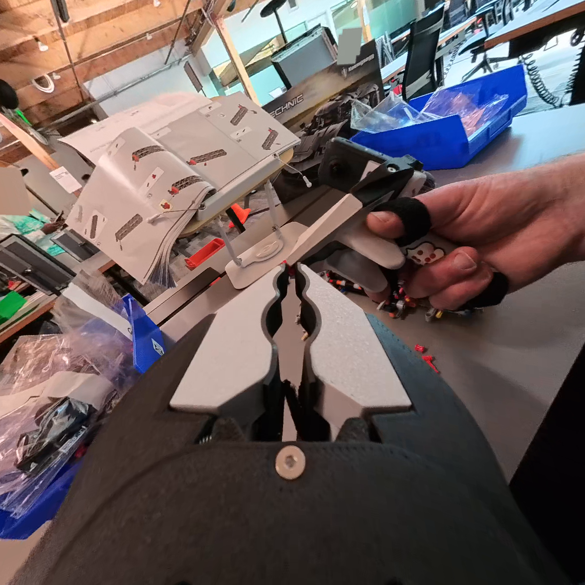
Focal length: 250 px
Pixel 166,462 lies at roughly 4.9 cm from the camera.
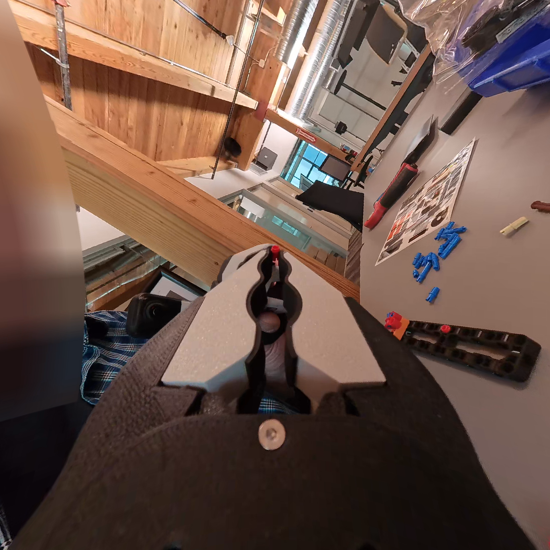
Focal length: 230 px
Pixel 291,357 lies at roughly 7.1 cm from the camera.
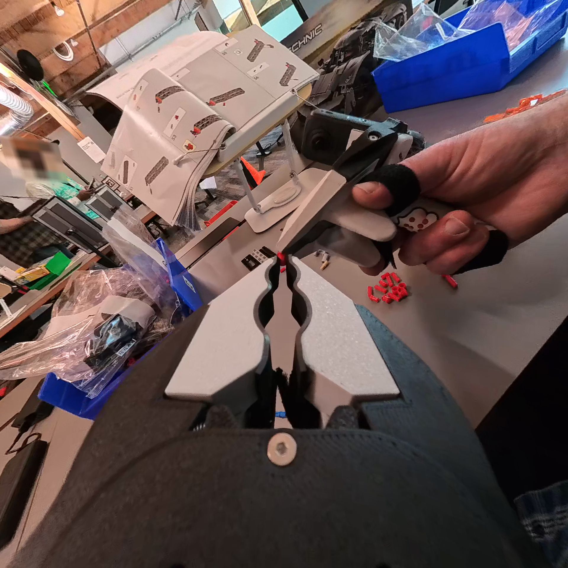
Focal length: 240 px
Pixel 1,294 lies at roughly 149.3 cm from the camera.
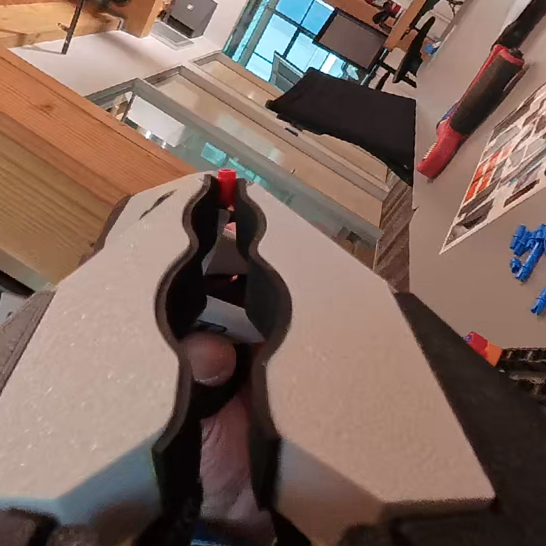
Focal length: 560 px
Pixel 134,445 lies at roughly 6.9 cm from the camera.
